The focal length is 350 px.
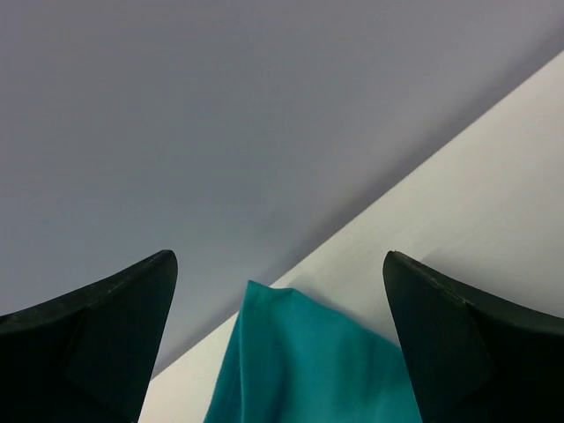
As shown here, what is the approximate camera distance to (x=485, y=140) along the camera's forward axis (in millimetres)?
154

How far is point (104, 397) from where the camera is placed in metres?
0.091

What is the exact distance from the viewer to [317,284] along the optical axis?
192mm

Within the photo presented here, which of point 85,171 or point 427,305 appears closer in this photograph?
point 427,305

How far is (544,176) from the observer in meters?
0.133

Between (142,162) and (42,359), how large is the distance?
0.326 ft

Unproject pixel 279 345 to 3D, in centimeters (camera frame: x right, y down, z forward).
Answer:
(0.0, 7.5, 19.2)

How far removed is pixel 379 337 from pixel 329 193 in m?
0.081

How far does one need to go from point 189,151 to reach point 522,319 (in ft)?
0.436

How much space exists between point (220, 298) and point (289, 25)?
0.180m

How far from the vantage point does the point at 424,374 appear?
4.15 inches

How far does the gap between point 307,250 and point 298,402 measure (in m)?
0.082

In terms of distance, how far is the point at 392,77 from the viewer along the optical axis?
0.511ft

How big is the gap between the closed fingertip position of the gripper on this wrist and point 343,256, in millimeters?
52

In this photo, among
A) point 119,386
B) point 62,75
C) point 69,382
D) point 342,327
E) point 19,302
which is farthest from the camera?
point 19,302

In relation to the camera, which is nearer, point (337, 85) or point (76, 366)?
point (76, 366)

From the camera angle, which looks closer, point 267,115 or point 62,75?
point 62,75

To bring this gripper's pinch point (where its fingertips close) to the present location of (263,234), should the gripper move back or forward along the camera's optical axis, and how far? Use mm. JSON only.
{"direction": "forward", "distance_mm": 60}

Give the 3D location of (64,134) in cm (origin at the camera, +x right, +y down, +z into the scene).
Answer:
(-8.6, -3.0, 13.6)

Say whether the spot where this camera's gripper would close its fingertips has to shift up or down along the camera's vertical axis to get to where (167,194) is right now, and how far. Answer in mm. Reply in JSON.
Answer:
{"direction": "up", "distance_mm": 27}

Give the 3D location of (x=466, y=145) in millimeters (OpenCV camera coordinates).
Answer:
(86, -30, 159)

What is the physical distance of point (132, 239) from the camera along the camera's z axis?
0.605 ft

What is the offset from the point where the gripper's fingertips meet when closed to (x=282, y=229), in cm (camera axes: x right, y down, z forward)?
(0.4, -0.7, 6.1)

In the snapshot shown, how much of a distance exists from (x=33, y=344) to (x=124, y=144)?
0.097m

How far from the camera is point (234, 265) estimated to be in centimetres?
22.4

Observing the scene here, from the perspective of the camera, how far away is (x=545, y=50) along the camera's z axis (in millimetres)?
154

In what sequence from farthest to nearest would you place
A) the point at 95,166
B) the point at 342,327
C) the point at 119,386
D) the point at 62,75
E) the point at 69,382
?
the point at 342,327, the point at 95,166, the point at 62,75, the point at 119,386, the point at 69,382
